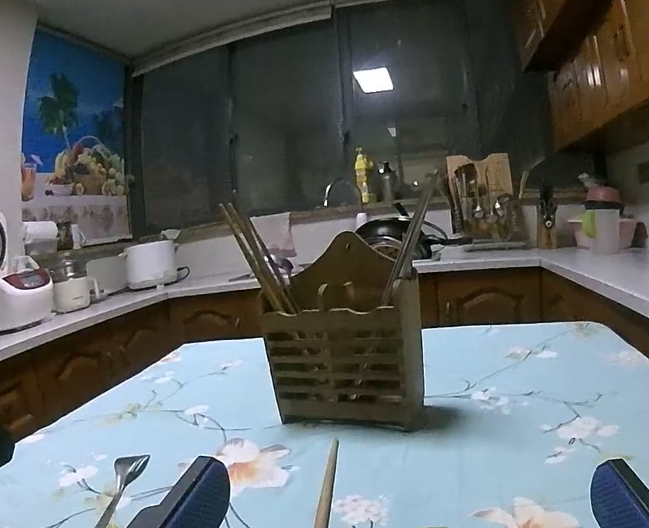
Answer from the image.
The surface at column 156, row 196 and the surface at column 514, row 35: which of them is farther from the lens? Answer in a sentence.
The surface at column 156, row 196 is deeper.
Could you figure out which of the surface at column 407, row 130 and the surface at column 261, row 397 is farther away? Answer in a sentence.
That's the surface at column 407, row 130.
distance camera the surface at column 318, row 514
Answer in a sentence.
I'd say 0.24 metres.
